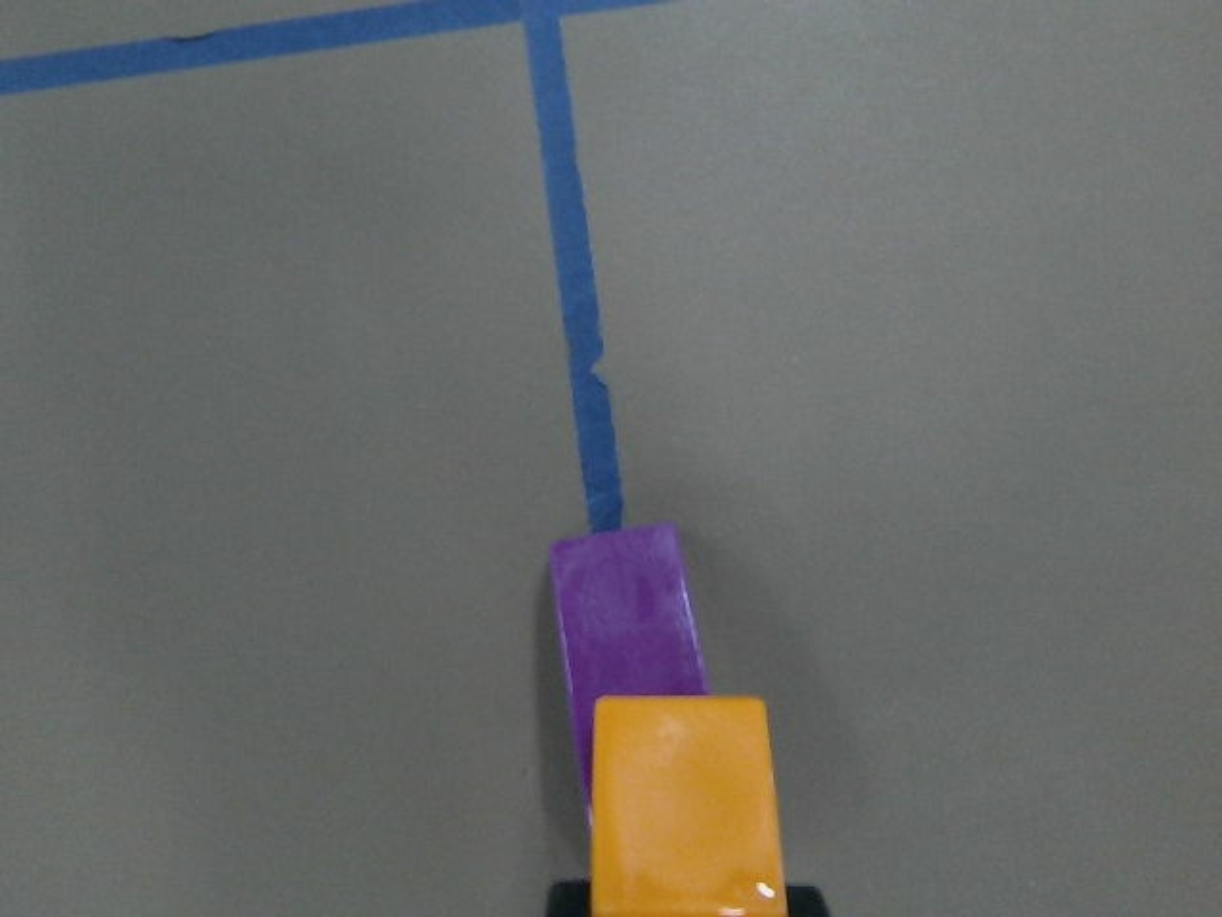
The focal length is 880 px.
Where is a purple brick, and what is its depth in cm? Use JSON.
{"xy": [631, 640], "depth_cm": 19.6}
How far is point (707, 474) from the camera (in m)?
0.232
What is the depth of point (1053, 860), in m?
0.221
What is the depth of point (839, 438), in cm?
23.2
